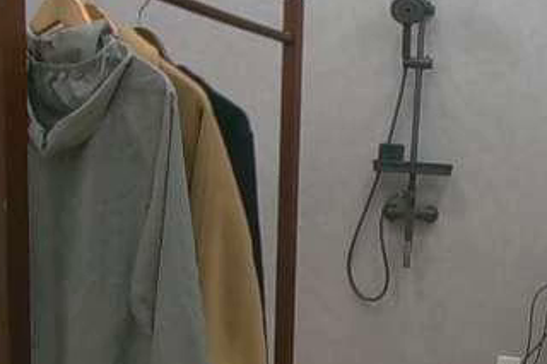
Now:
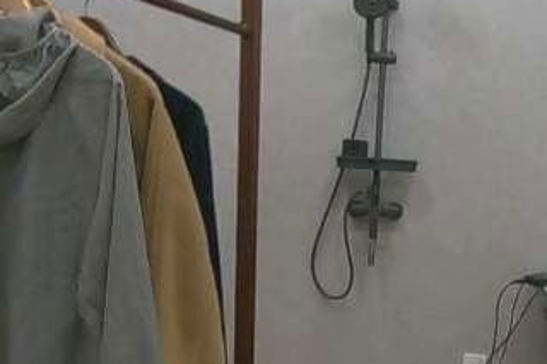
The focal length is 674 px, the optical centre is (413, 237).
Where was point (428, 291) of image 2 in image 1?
[462, 293]
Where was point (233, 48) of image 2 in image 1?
[275, 55]
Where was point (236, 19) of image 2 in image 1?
[279, 27]
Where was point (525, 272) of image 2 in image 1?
out of view
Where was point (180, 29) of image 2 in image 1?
[222, 37]
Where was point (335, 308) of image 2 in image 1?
[371, 309]
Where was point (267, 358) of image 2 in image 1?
[305, 357]
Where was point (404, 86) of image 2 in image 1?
[440, 90]
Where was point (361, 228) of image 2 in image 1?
[397, 230]
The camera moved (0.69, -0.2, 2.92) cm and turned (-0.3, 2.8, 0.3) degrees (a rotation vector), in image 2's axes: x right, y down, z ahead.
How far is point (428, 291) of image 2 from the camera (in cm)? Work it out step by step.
Same point in image 1: (462, 293)
Lens distortion: small
Without the rotation = (462, 293) rotated by (0.3, -2.8, -0.3) degrees = (429, 289)
Disparity in y = 289 - 291 = -2 px, too small to triangulate
Depth ≈ 246.4 cm
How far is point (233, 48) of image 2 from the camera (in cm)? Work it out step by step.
Same point in image 1: (275, 55)
Lens distortion: small
Without the rotation = (275, 55) rotated by (0.3, -2.8, -0.3) degrees = (239, 50)
Disparity in x = 239 - 233 = 6 px, too small to triangulate
Depth ≈ 236.8 cm
